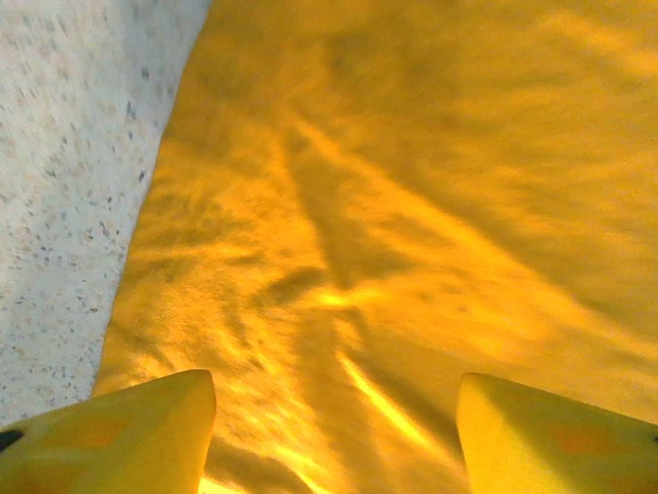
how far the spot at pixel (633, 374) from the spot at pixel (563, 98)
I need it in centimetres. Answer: 10.3 centimeters
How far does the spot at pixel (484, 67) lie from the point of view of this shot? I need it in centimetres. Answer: 13.6 centimeters
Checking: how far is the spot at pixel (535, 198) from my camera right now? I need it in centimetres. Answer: 14.1 centimeters
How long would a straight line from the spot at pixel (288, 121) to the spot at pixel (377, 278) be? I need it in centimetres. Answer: 6.8 centimeters
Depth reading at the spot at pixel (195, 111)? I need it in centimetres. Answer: 15.3 centimeters
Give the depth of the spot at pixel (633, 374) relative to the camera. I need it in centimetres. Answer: 14.6 centimeters
